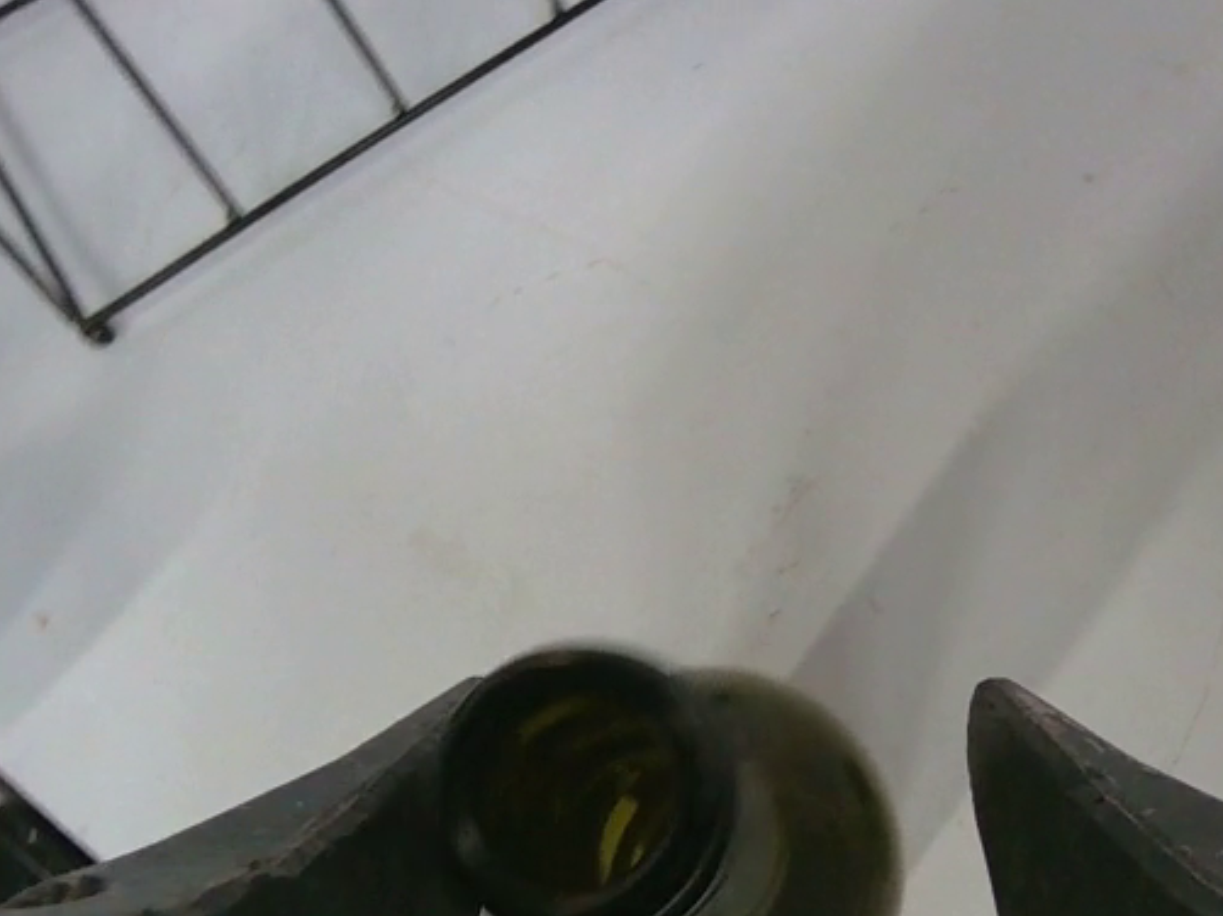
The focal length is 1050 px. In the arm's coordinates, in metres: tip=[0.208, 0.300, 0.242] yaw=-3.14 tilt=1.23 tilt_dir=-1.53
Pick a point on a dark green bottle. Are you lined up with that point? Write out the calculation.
Dark green bottle: pixel (624, 822)
Spot straight below the gripper: (811, 854)
Error right in the picture ≈ -0.006 m
Error up in the picture ≈ -0.021 m (measured in the arm's xy plane; from this camera angle, the point appears above the landing spot)
Picture right, in the arm's axes = (cos(yaw), sin(yaw)) = (cos(-3.14), sin(-3.14)) = (-1.000, -0.002)
Picture up, in the arm's axes = (-sin(yaw), cos(yaw)) = (0.002, -1.000)
Move = error right × picture right + error up × picture up = -0.006 × (-1.000, -0.002) + (-0.021) × (0.002, -1.000) = (0.006, 0.021) m
New position = tip + move = (0.208, 0.300) + (0.006, 0.021) = (0.214, 0.321) m
Distance to move = √(0.006² + 0.021²) = 0.022 m
Lined up (within 0.02 m)? 0.022 ≥ 0.02, so no
